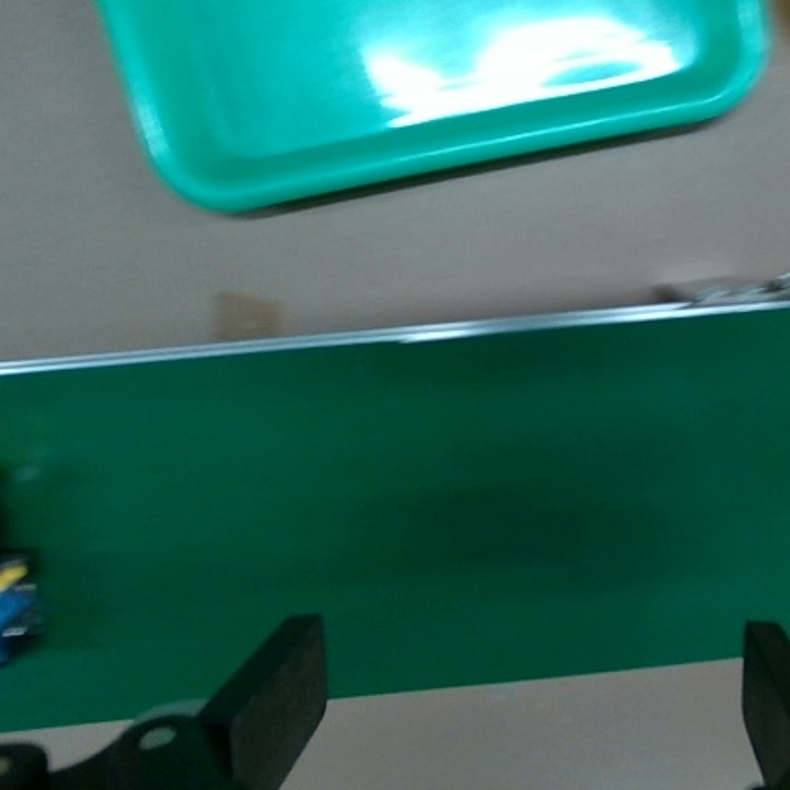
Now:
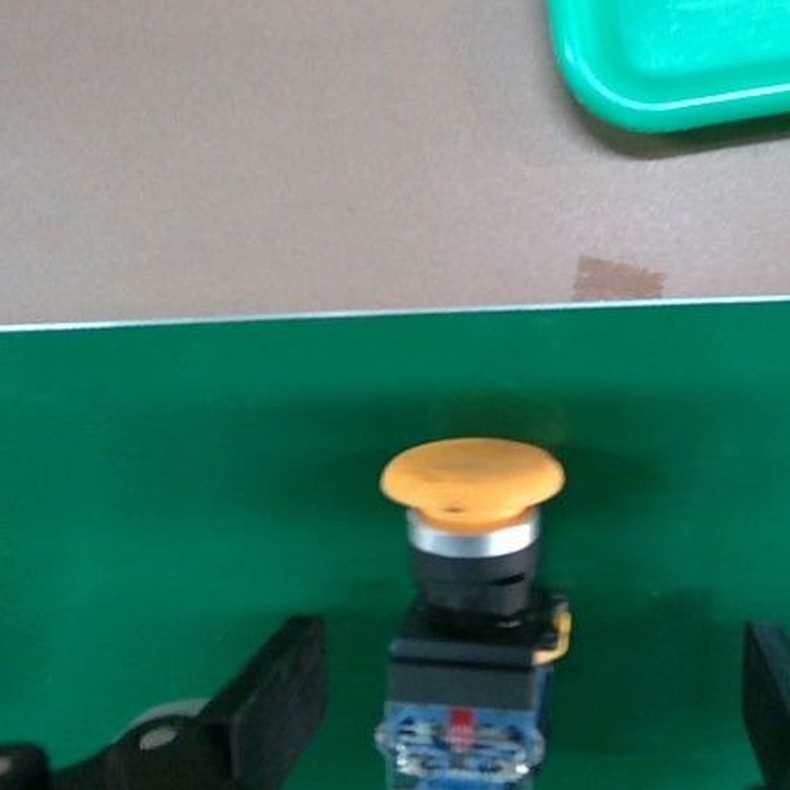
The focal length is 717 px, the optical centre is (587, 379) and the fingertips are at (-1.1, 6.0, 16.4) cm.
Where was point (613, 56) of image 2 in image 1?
[201, 149]
